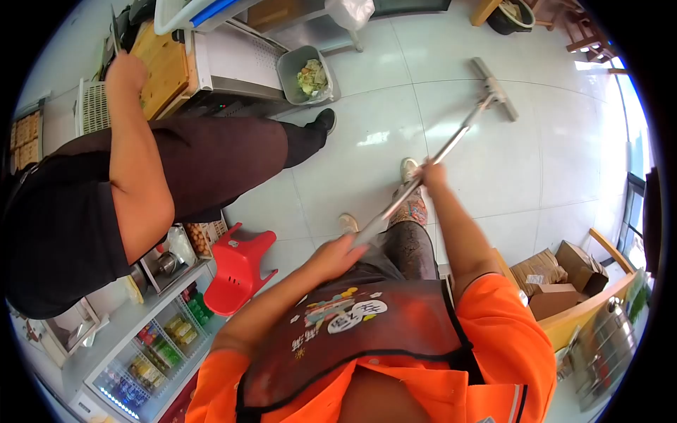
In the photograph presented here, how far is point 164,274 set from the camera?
46.67 inches

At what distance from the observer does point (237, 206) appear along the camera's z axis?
57.81 inches

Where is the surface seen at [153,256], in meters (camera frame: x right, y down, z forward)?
(-1.214, 0.242, 1.110)

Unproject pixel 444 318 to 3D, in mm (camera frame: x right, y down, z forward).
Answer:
(130, 109, 202)

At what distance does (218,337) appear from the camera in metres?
0.310

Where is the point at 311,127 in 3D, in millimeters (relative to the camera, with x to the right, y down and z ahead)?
(-87, -456, 973)

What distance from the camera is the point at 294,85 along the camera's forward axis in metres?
0.856

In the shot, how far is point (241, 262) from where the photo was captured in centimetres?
128.0

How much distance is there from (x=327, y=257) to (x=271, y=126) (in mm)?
443

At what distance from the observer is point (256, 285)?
1.338 m

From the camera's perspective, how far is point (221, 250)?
1281mm

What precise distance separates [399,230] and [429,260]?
13.9 cm

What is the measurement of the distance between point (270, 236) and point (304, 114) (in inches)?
30.69

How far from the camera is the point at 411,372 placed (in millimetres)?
142

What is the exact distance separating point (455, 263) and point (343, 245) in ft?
0.741

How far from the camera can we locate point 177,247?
1.234 meters

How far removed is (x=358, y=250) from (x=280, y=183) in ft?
3.331
